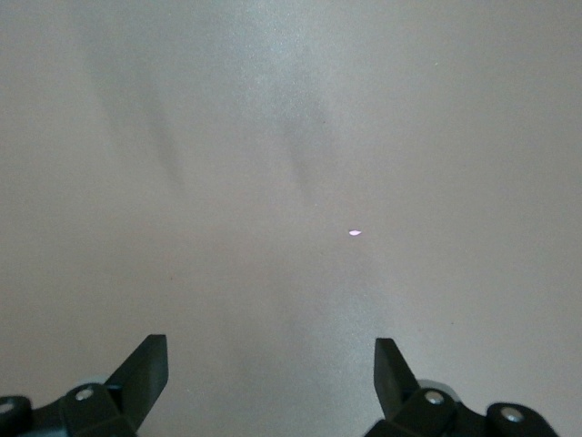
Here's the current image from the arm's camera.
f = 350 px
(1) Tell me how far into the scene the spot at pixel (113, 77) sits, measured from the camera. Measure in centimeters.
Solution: about 26.1 centimeters
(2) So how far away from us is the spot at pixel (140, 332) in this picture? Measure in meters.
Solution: about 0.288 meters
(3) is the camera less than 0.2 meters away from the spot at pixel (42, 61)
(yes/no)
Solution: no
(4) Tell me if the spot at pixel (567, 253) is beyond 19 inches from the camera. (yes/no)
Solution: no
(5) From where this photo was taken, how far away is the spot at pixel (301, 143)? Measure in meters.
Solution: about 0.267 meters
